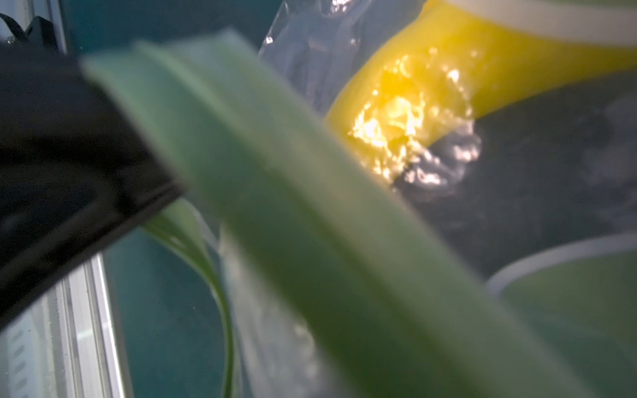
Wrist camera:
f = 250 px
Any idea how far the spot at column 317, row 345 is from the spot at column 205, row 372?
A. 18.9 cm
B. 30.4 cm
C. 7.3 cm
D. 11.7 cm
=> C
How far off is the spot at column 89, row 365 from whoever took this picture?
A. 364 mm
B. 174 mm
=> B
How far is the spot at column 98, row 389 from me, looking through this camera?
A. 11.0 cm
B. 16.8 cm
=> B
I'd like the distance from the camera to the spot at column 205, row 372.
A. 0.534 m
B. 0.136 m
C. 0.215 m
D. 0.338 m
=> B
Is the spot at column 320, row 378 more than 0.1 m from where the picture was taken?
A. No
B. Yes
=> A
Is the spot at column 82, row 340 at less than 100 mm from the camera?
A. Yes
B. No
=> B
